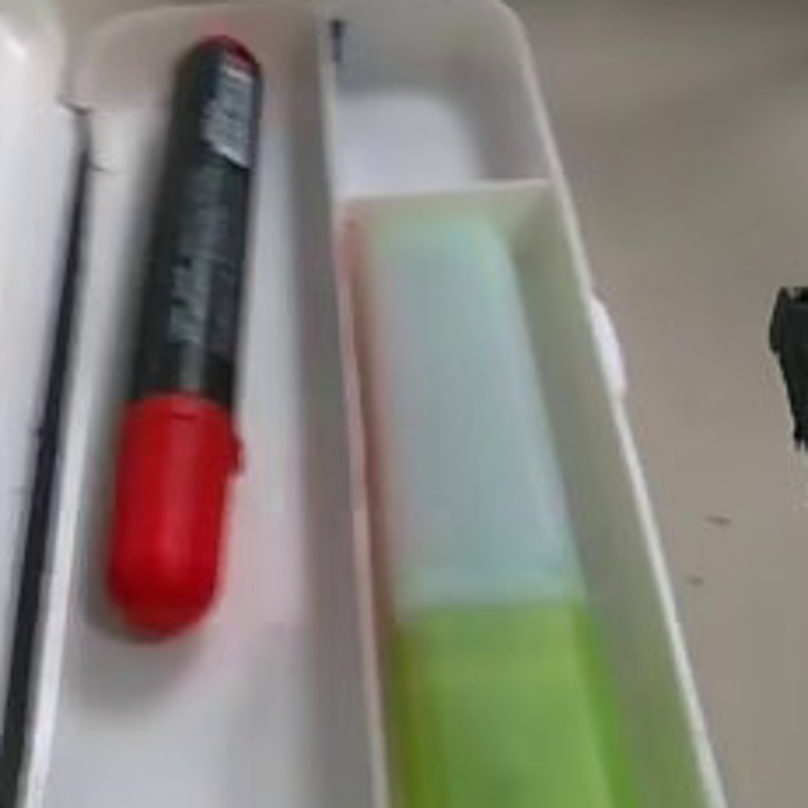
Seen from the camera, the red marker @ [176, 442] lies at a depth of 21 centimeters.
